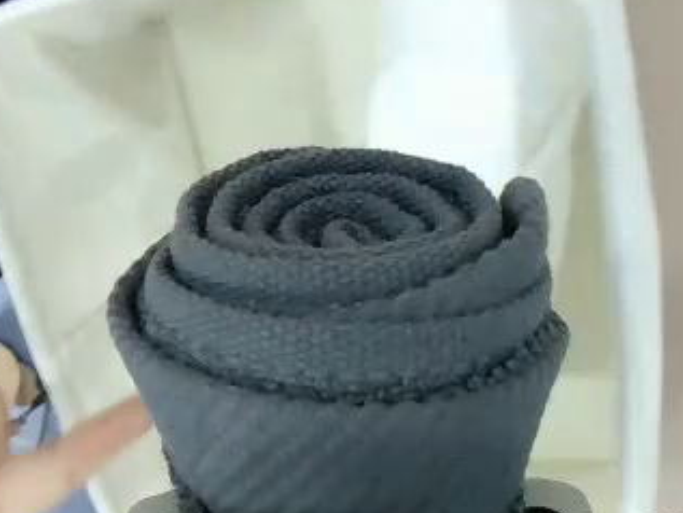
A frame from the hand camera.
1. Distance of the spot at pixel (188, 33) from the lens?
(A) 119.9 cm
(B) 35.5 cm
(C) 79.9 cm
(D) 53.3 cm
B
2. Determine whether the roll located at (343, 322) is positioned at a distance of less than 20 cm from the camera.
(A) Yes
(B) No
A
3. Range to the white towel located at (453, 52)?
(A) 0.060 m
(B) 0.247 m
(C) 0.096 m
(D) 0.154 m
B
